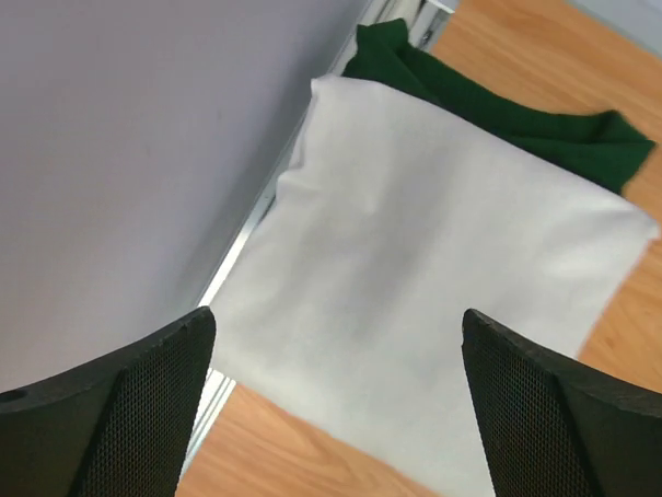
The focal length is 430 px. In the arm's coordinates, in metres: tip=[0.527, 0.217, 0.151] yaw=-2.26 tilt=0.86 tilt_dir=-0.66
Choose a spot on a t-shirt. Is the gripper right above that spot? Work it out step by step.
T-shirt: at (599, 147)
Going straight down, the gripper lands at: (342, 302)
Error right in the image ≈ 0.152 m
Error up in the image ≈ 0.093 m
Image right, in the arm's axes = (cos(yaw), sin(yaw)) = (cos(-2.26), sin(-2.26)) = (-0.636, -0.772)
Image up, in the arm's axes = (-sin(yaw), cos(yaw)) = (0.772, -0.636)
Move = error right · image right + error up · image up = 0.152 · (-0.636, -0.772) + 0.093 · (0.772, -0.636) = (-0.025, -0.176) m
Goal = tip + move = (0.527, 0.217) + (-0.025, -0.176) = (0.502, 0.041) m
Length of the move = √((-0.025)² + (-0.176)²) = 0.178 m
Lined up (within 0.02 m)? 0.178 ≥ 0.02, so no
